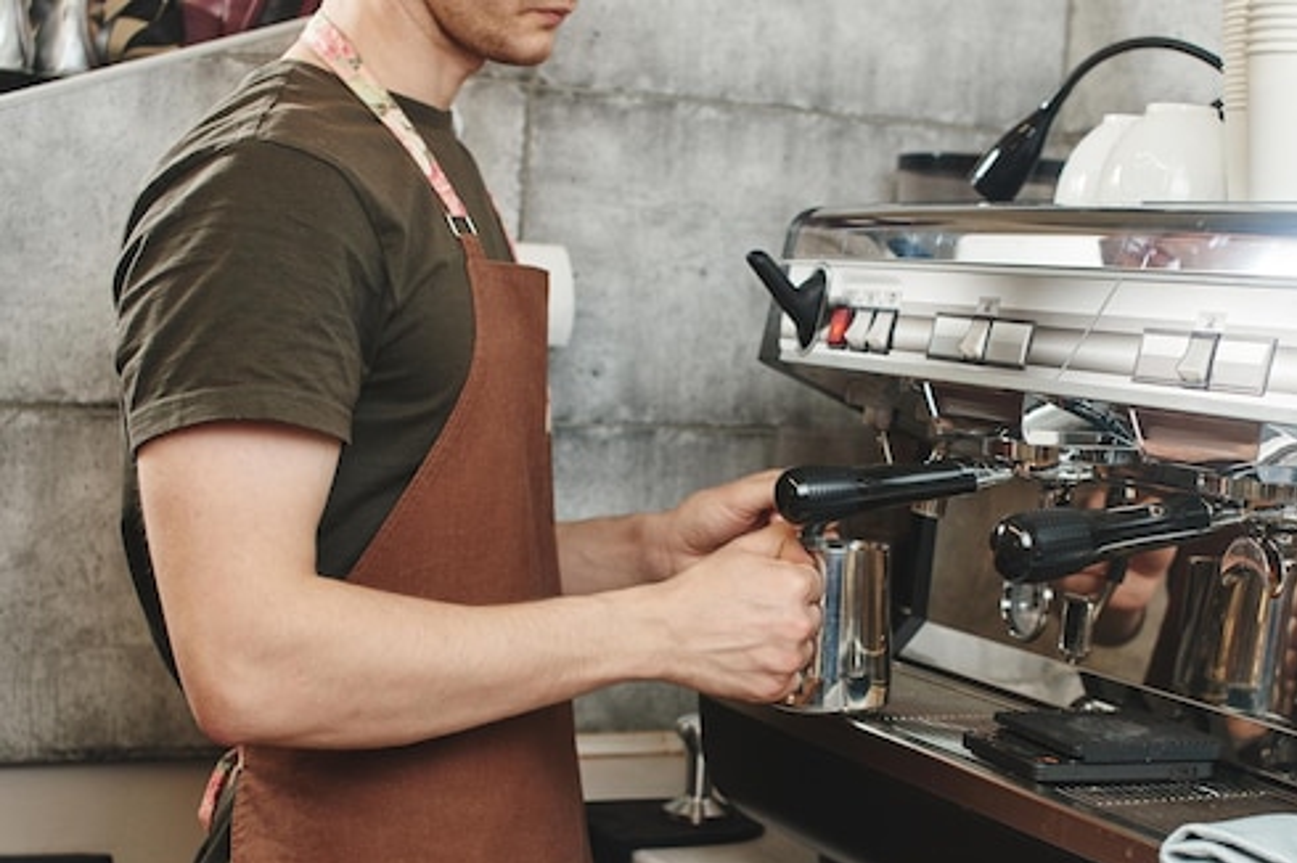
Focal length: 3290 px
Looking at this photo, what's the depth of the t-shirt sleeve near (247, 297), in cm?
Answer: ~192.8 centimeters.
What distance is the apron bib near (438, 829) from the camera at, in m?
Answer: ~2.112 meters.
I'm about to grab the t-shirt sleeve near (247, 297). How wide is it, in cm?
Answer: ~20.0 centimeters.
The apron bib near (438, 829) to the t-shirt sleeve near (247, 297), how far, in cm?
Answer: ~38.7 centimeters.
